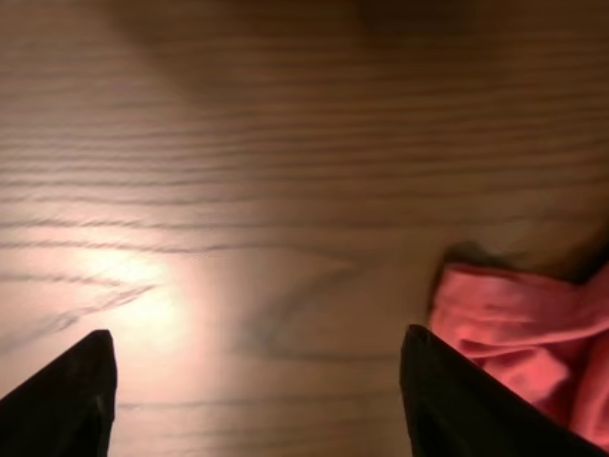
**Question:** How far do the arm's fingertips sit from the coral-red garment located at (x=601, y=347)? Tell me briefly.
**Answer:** 0.196m in a straight line.

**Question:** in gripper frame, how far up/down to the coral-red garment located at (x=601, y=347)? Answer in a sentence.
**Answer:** The gripper should go 0.078m down.

